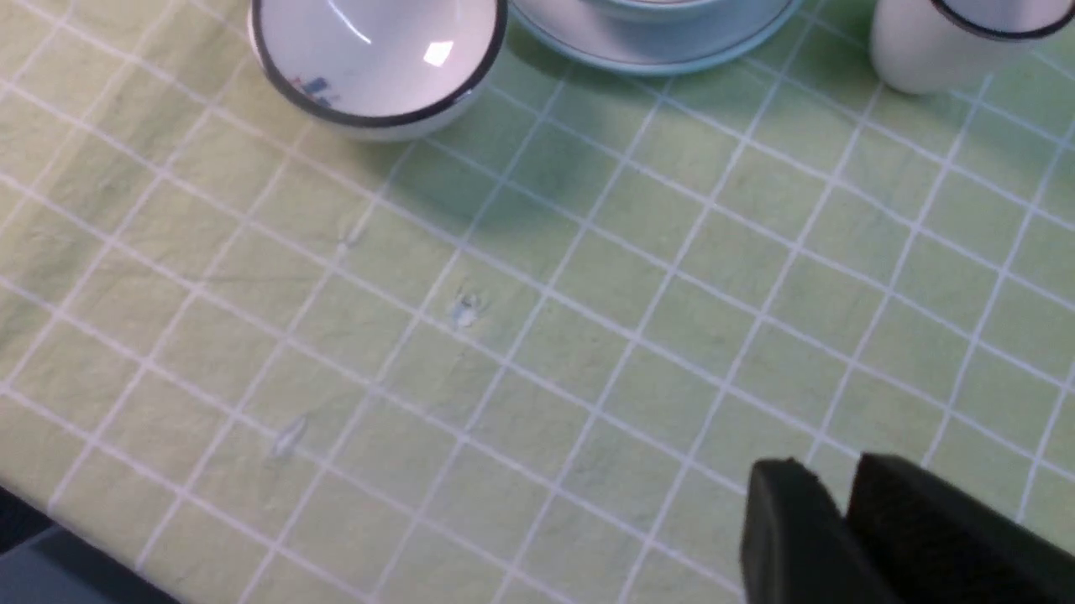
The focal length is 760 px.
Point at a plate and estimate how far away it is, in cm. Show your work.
Location: (628, 47)
Opposite edges: (537, 37), (768, 37)
Apparent span = 768 − 537 = 231 px
Actual span ≈ 11.5 cm
Distance from the camera = focal length × actual span ÷ apparent span = 760 × 11.5 ÷ 231 = 37.8 cm
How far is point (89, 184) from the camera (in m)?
0.369
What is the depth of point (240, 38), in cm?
38.9
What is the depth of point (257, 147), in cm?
37.7
